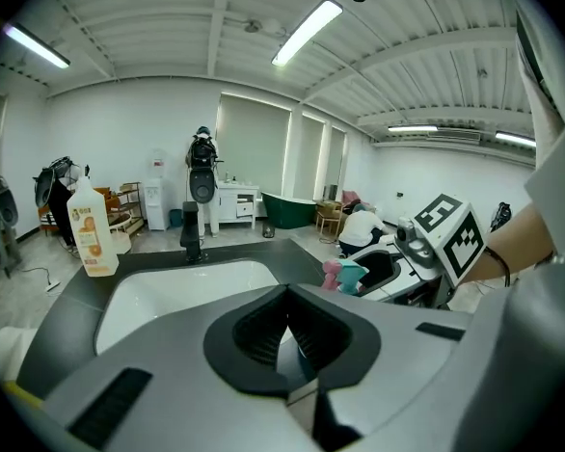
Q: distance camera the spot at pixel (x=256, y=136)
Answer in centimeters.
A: Depth: 262.6 centimeters.
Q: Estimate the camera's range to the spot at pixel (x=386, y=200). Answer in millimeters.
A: Its depth is about 4216 millimeters.
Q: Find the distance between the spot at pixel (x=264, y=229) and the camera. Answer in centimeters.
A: Approximately 245.0 centimeters.
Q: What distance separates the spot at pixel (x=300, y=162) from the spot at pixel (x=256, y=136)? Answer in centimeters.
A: Just about 120.8 centimeters.
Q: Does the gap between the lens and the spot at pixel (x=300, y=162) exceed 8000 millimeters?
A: no
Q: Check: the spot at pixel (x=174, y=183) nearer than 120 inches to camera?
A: yes
